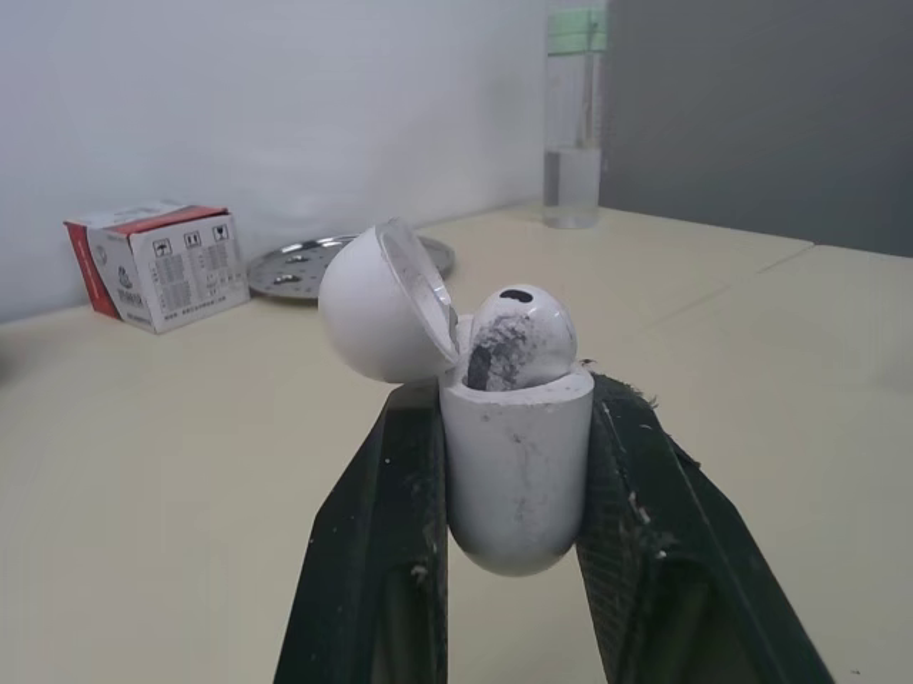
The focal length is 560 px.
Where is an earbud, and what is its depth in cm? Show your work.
Pixel: (524, 335)
Edge pixels: (471, 338), (575, 338)
Size in the image = 575 - 471 = 104 px
Actual size ≈ 1.4 cm
Distance = focal length * actual size / size in the image = 560 * 1.4 / 104 = 7.5 cm
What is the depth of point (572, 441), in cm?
7.2
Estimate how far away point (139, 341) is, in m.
0.495
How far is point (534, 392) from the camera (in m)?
0.071
